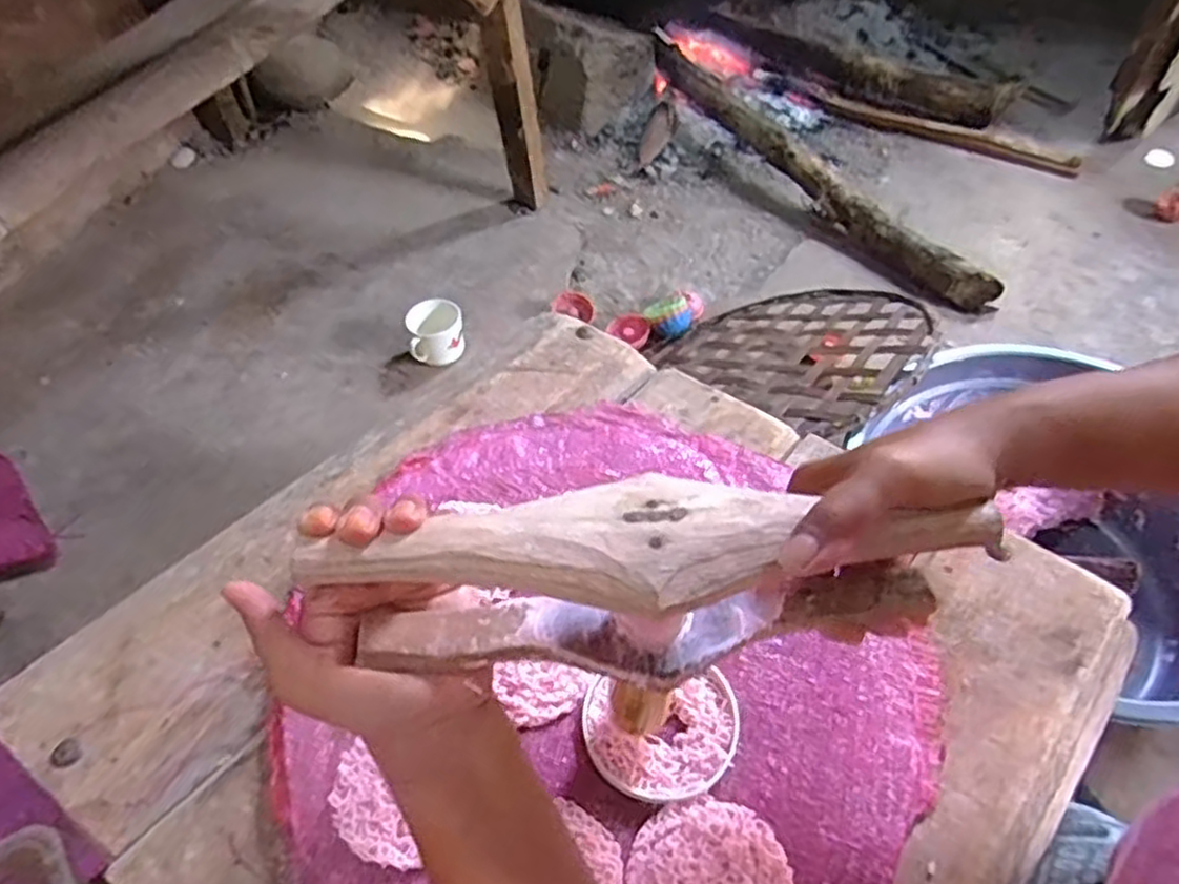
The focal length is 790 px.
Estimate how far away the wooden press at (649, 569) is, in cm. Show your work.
Opposite edges: (289, 564), (933, 600)
Real size: about 28.3 cm
Apparent size = sqrt((933 - 289)^2 + (600 - 564)^2) = 645 px
Depth = focal length * real size / apparent size = 790 * 28.3 / 645 = 34.7 cm
